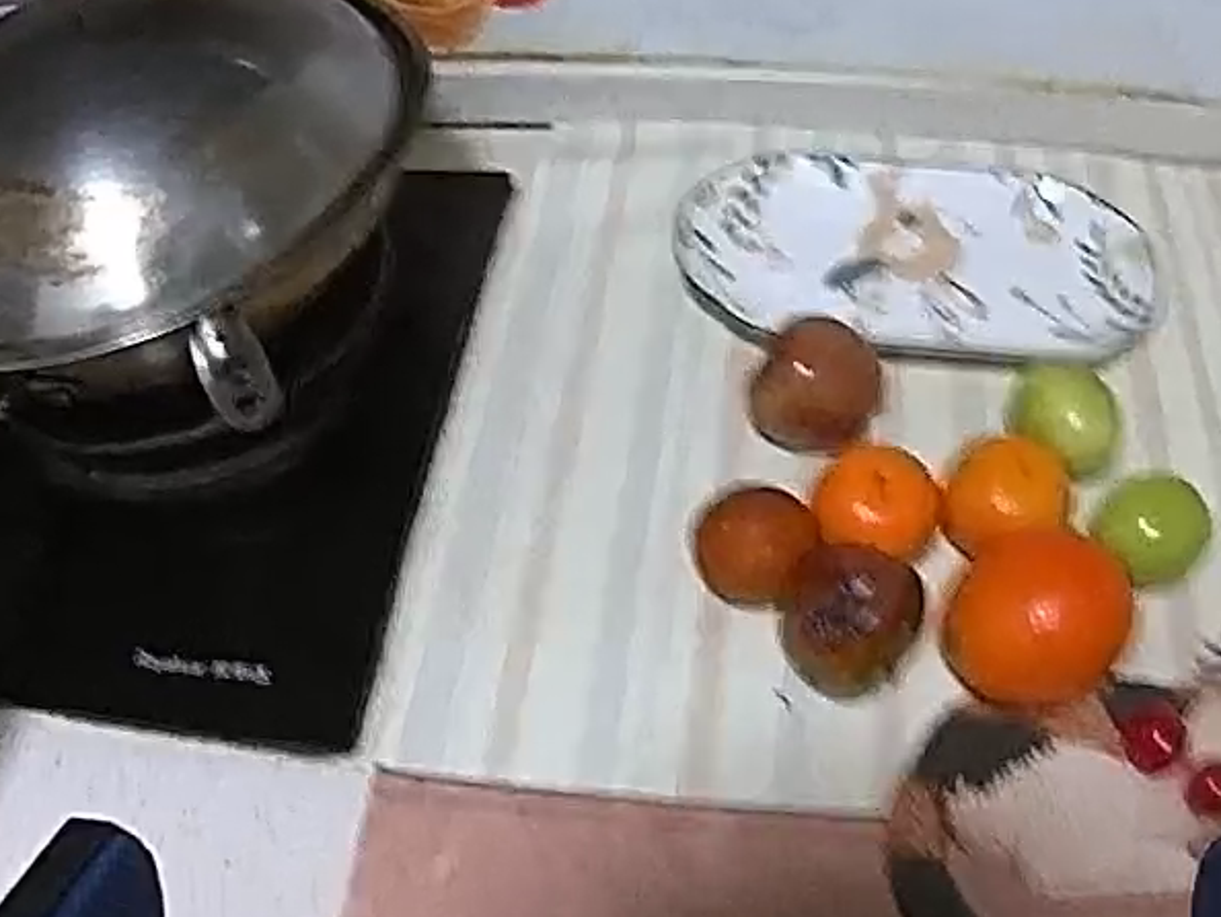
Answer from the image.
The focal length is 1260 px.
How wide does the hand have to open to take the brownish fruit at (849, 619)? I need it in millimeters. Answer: Looks like 56 millimeters.
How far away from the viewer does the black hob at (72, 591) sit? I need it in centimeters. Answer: Maybe 57.5 centimeters.
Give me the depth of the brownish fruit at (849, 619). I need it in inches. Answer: Looks like 20.0 inches.
